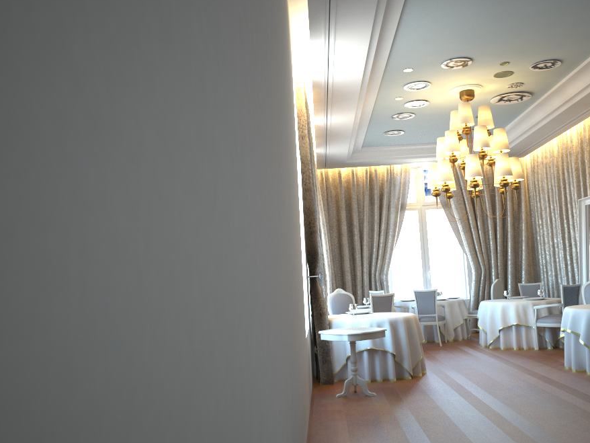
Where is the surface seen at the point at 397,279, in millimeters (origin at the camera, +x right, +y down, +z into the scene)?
(3592, 2047, 20940)

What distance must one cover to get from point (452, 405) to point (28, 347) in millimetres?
6457

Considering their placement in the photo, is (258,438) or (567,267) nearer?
(258,438)

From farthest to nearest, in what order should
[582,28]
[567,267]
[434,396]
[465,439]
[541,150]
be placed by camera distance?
1. [541,150]
2. [567,267]
3. [582,28]
4. [434,396]
5. [465,439]

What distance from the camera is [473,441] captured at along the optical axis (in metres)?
4.96

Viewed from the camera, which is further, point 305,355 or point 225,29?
point 305,355

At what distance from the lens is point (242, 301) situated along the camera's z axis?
158cm

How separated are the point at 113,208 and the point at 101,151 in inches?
2.5

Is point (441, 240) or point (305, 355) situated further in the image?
point (441, 240)

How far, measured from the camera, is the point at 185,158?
971mm

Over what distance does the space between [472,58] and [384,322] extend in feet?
12.5

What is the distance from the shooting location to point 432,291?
38.5ft

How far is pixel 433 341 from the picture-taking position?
12439mm

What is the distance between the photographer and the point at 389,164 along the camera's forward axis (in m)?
14.2

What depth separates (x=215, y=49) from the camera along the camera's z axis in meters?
1.34

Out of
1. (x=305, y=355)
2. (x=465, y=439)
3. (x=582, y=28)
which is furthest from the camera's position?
(x=582, y=28)

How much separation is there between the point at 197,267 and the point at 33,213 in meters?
0.59

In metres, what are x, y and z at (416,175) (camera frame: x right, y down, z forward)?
(3.03, -1.15, 14.82)

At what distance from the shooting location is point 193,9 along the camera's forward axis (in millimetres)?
1104

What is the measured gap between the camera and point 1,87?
1.34 feet

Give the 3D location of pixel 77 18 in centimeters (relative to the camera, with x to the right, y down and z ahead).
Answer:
(-20, -19, 55)

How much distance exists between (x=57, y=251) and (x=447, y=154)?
9285mm

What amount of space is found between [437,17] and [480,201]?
26.7ft
